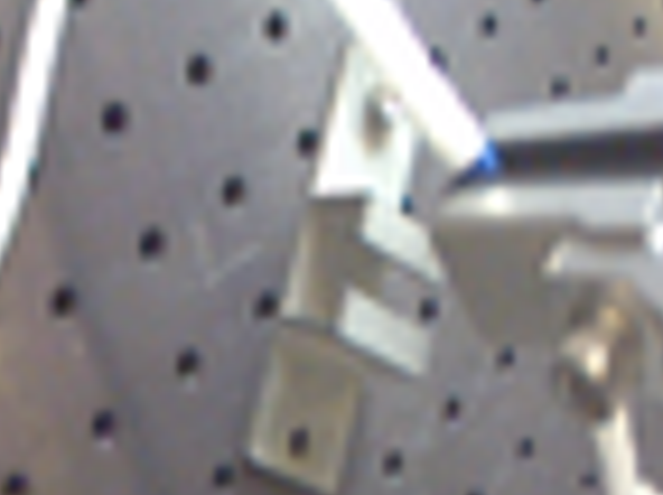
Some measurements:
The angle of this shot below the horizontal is 54 deg.
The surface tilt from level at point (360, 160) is 2 deg.
